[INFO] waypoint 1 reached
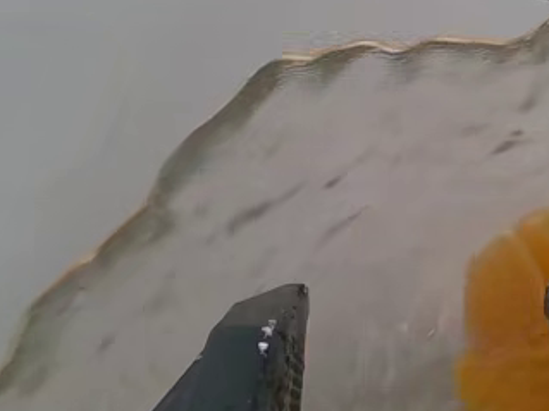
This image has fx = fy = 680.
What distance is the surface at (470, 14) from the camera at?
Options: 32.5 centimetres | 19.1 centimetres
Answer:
19.1 centimetres
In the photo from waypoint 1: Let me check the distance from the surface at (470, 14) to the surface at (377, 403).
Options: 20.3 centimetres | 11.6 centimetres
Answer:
11.6 centimetres
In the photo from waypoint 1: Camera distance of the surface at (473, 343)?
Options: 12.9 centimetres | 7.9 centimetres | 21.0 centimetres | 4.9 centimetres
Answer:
12.9 centimetres
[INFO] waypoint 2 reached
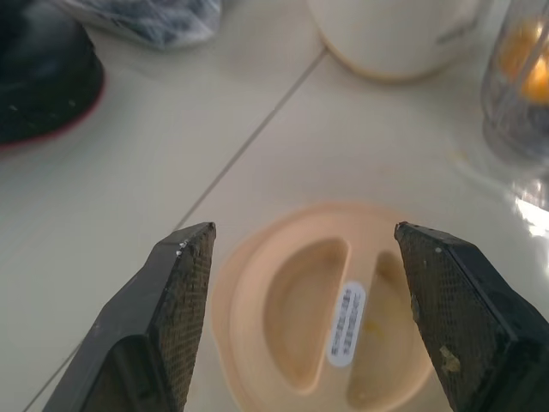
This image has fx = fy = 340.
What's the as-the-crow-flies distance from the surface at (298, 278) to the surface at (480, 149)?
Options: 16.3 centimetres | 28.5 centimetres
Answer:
16.3 centimetres
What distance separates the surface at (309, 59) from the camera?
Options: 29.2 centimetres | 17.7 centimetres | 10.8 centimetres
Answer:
29.2 centimetres
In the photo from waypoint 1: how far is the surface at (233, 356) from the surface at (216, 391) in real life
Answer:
0.5 centimetres
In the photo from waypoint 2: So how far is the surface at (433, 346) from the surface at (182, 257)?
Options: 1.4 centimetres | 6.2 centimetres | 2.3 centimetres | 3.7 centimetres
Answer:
6.2 centimetres
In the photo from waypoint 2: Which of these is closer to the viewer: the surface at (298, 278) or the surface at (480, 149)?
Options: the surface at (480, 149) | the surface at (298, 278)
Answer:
the surface at (298, 278)
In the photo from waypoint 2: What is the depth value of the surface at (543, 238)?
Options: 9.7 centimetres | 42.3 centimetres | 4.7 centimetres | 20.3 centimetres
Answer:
20.3 centimetres
